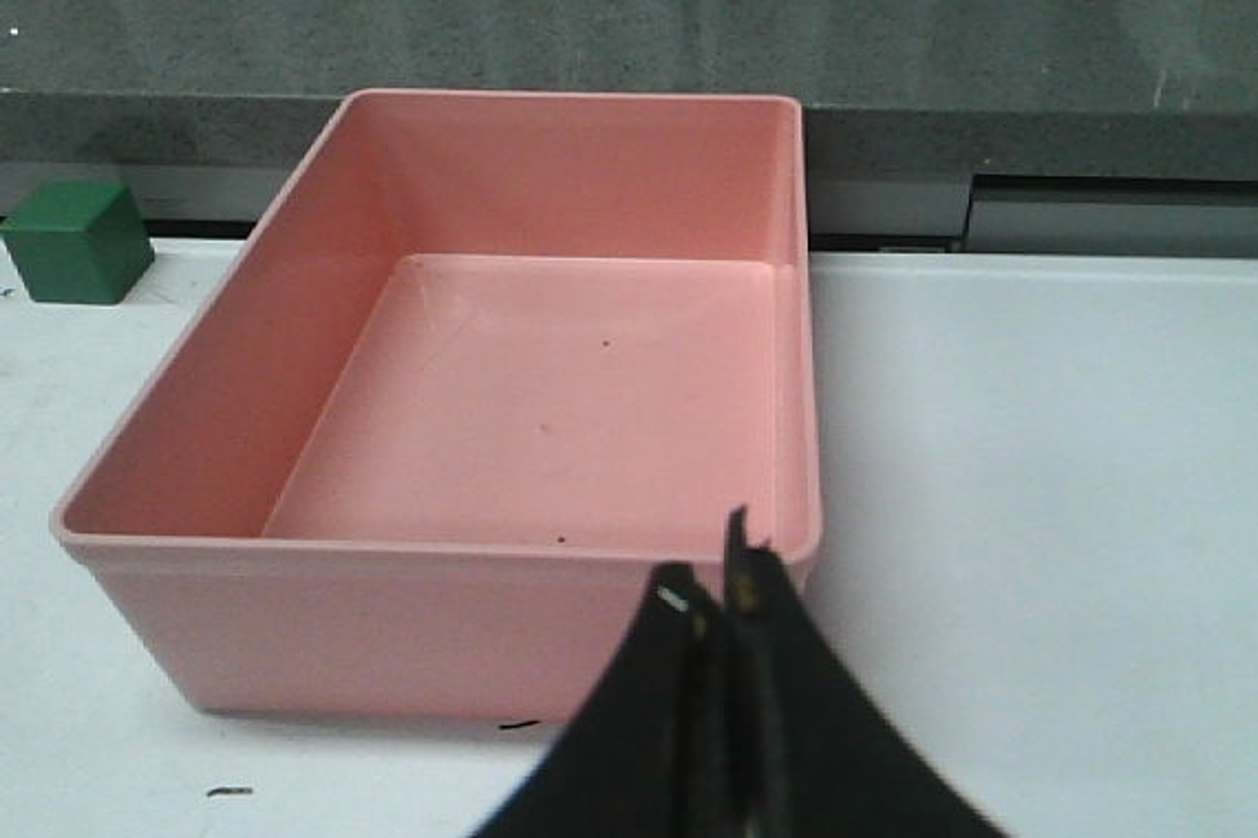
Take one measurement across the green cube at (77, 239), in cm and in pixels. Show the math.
True size ≈ 6.7 cm
Endpoints: (77, 181), (77, 303)
Size in the image = 303 - 181 = 122 px
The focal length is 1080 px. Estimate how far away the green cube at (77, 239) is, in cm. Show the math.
Distance from the camera = focal length * true size / size in the image = 1080 * 6.7 / 122 = 59.3 cm
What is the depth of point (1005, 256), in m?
0.63
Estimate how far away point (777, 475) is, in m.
0.48
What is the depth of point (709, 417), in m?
0.52
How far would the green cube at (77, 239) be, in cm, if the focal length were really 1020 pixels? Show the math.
Distance from the camera = focal length * true size / size in the image = 1020 * 6.7 / 122 = 56.0 cm
